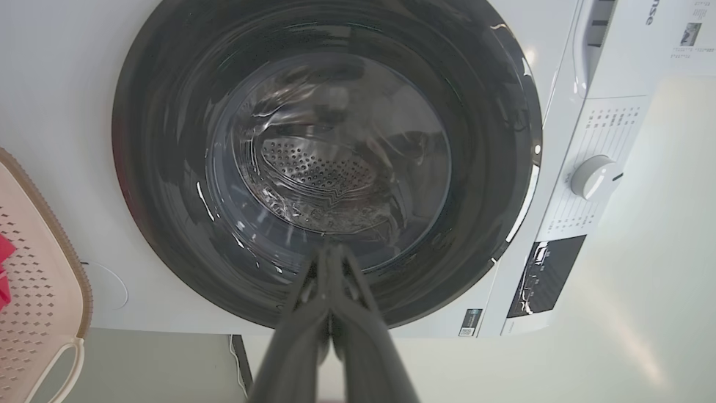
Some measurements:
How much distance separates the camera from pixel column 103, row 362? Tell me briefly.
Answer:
I'd estimate 660 millimeters.
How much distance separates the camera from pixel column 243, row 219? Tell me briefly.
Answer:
I'd estimate 473 millimeters.
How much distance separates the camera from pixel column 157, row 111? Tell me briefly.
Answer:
I'd estimate 367 millimeters.
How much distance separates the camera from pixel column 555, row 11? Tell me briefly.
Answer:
I'd estimate 355 millimeters.
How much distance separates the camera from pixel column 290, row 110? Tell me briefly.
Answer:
I'd estimate 419 millimeters.
